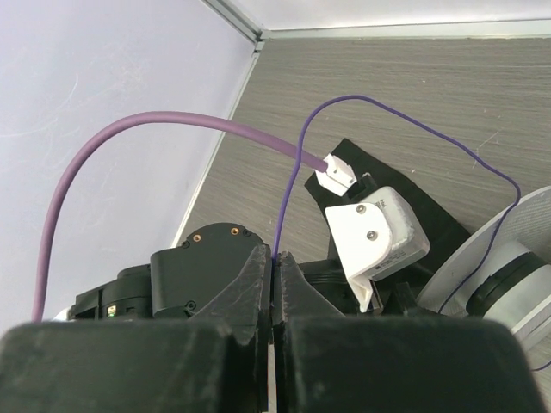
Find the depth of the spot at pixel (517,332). 253 millimetres.
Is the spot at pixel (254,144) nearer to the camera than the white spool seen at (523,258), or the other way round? The white spool seen at (523,258).
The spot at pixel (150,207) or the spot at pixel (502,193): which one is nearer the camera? The spot at pixel (502,193).
